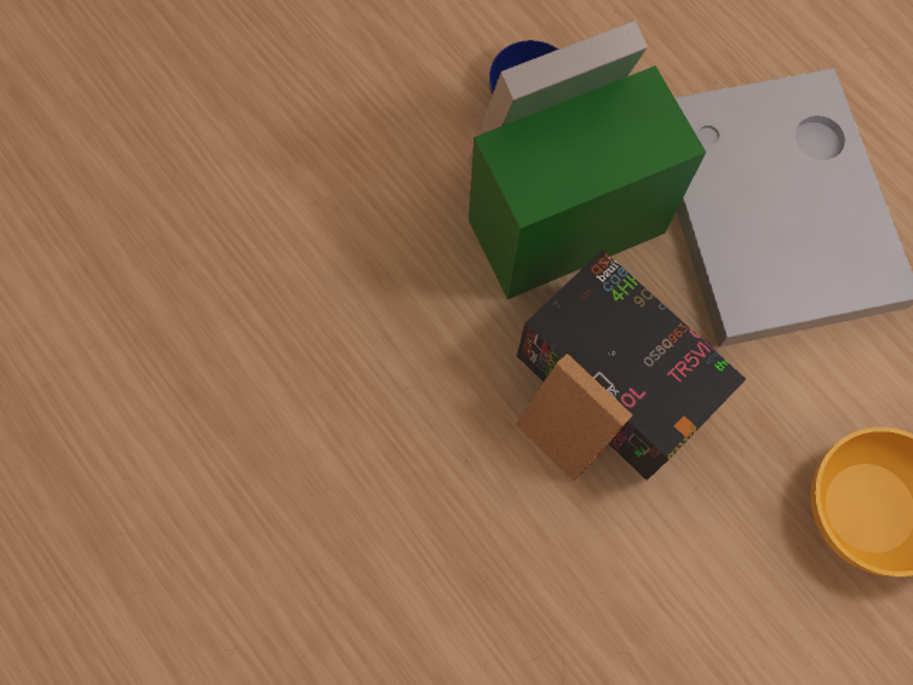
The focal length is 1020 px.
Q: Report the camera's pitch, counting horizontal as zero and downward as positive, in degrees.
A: 72
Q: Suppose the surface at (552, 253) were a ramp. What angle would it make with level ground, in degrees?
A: 90
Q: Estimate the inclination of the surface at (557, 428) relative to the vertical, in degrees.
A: 20
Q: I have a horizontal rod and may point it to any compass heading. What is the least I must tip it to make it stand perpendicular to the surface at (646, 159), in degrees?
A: 90
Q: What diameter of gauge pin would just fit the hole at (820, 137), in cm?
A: 4
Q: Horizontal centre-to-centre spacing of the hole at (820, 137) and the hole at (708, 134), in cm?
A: 8
